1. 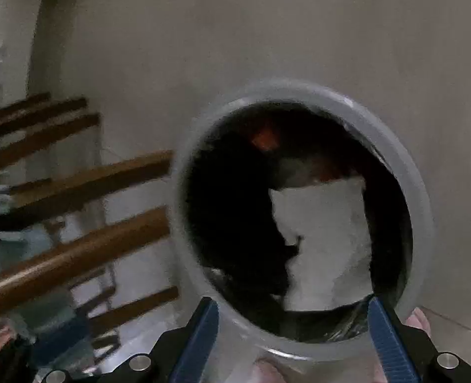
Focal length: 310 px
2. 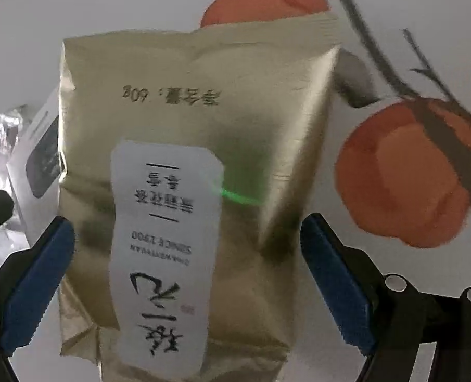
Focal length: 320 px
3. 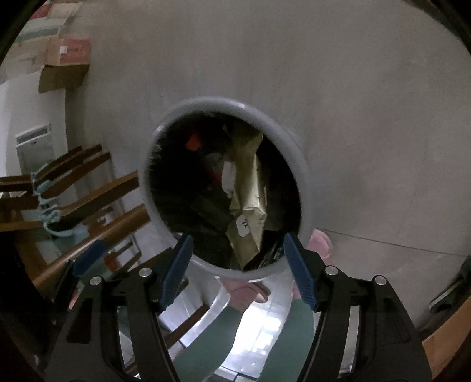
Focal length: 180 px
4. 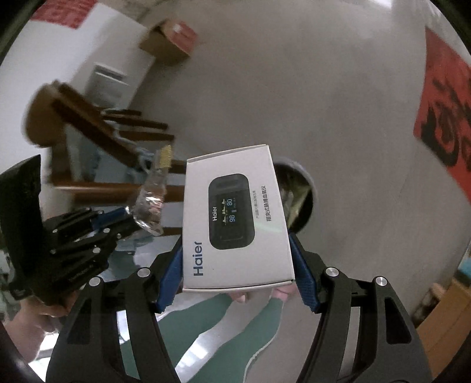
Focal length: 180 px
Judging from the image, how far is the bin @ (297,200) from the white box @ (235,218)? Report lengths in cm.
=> 41.6 centimeters
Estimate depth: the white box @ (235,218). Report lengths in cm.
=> 10.0 centimeters
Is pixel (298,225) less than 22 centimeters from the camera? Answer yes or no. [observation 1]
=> no
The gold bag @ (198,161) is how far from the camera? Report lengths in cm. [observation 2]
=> 9.8 centimeters
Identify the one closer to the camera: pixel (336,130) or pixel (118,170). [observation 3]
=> pixel (336,130)
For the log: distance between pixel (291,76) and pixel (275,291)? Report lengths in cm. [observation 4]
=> 98.8 centimeters
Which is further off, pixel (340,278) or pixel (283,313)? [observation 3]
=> pixel (283,313)
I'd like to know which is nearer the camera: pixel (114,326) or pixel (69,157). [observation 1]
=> pixel (114,326)
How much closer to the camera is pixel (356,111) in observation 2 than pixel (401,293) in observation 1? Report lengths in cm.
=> 6.5 centimeters
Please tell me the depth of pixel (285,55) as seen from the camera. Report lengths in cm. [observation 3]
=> 31.1 centimeters
